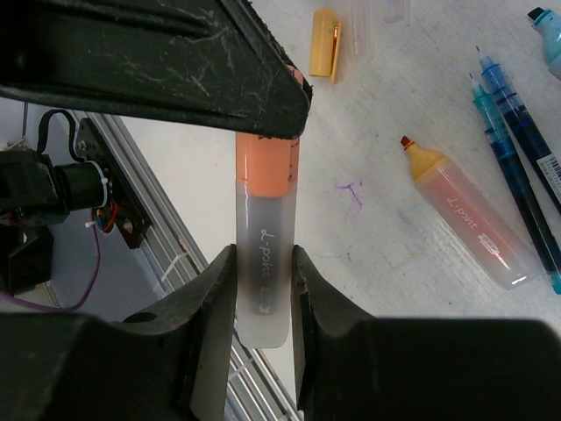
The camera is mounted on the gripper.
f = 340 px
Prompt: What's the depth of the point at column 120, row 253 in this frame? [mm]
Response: 520 mm.

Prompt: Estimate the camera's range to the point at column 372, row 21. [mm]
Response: 213 mm.

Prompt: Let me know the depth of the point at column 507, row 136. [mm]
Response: 176 mm.

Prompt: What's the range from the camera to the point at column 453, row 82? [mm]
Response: 192 mm.

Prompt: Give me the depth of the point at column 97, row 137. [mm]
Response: 474 mm.

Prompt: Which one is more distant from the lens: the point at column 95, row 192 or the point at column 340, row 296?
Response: The point at column 95, row 192.

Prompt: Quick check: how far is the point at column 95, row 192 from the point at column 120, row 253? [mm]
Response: 113 mm.

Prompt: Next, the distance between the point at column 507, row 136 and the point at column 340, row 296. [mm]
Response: 146 mm.

